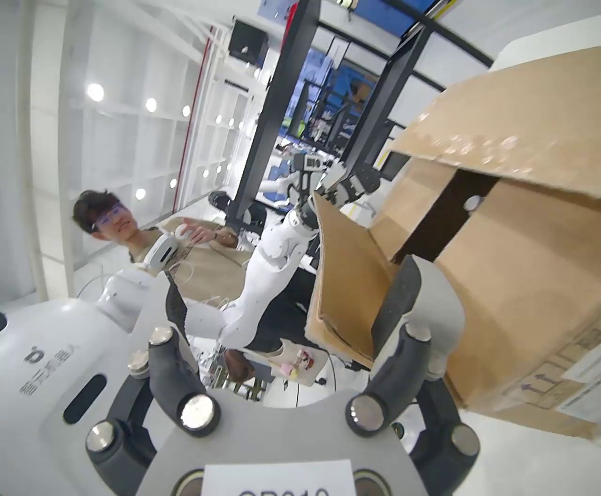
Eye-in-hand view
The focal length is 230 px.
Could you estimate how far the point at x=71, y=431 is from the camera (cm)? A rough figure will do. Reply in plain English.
Relative to the camera, the point at x=71, y=431 sits at a depth of 26 cm.
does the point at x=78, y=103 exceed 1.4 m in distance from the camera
yes
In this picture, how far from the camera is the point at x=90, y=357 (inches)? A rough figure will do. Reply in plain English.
The point at x=90, y=357 sits 12 in from the camera.
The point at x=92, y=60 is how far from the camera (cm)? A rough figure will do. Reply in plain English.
The depth of the point at x=92, y=60 is 305 cm.
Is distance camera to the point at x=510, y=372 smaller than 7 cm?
no
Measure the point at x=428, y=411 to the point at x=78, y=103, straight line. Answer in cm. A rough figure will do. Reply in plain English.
distance from the point at x=428, y=411 to the point at x=78, y=103 is roughly 497 cm
